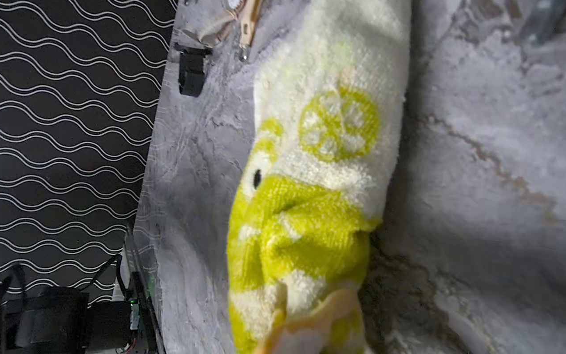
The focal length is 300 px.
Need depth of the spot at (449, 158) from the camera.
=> Roughly 11.2 cm.
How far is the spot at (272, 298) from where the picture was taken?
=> Somewhere near 10.2 cm.
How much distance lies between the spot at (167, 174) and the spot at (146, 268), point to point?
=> Somewhere around 15.5 cm.
